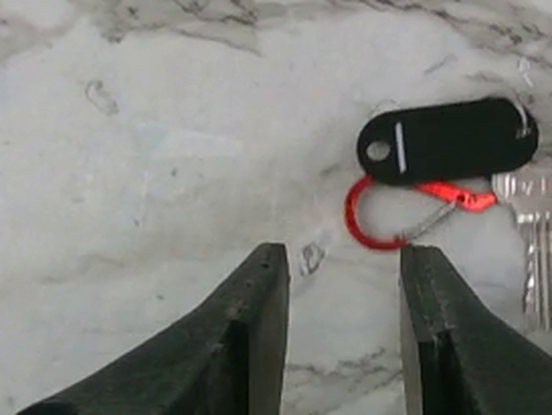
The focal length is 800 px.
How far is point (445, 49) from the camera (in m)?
0.226
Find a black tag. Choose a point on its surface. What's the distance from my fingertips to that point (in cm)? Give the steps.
Where the fingertips would meet: pixel (343, 259), depth ~ 14.9 cm
Black tag: pixel (478, 138), depth ~ 21.4 cm
Ahead = object depth - fingertip depth = 21.4 - 14.9 = 6.5 cm
Right of the fingertips ~ 3.3 cm
Down from the fingertips ~ -2.4 cm
Distance = sqrt(ahead**2 + right**2 + down**2) = sqrt(6.5**2 + 3.3**2 + (-2.4)**2) = 7.7 cm
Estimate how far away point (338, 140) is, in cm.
22.6
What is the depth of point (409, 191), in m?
0.222
